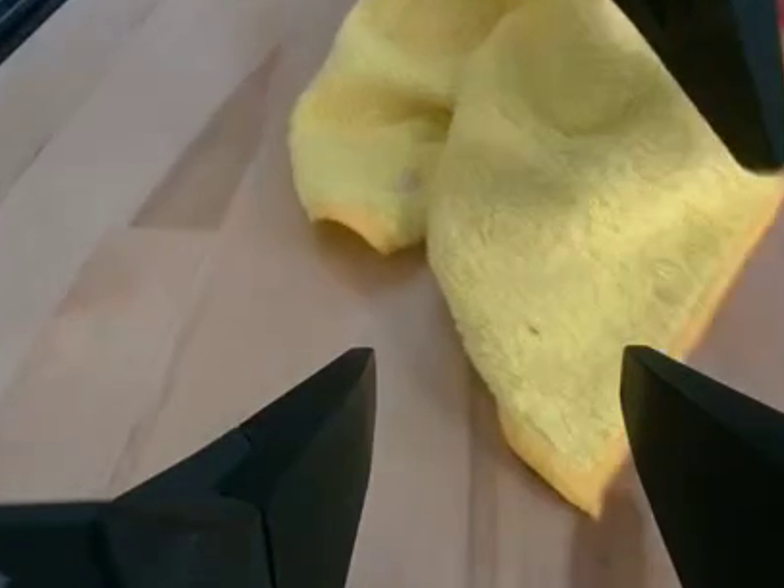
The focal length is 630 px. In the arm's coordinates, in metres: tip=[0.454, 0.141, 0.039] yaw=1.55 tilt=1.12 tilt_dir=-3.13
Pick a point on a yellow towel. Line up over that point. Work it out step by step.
Yellow towel: pixel (592, 207)
Going straight down, the gripper lands at: (498, 482)
Offset right in the picture ~ 0.031 m
Offset up in the picture ~ 0.070 m
Picture right, in the arm's axes = (cos(yaw), sin(yaw)) = (cos(1.55), sin(1.55)) = (0.021, 1.000)
Picture up, in the arm's axes = (-sin(yaw), cos(yaw)) = (-1.000, 0.021)
Move = offset right * picture right + offset up * picture up = 0.031 * (0.021, 1.000) + 0.070 * (-1.000, 0.021) = (-0.069, 0.032) m
New position = tip + move = (0.454, 0.141) + (-0.069, 0.032) = (0.385, 0.173) m
Distance to move = sqrt((-0.069)**2 + 0.032**2) = 0.076 m
Lined up already (within 0.02 m)? 0.076 >= 0.02, so no
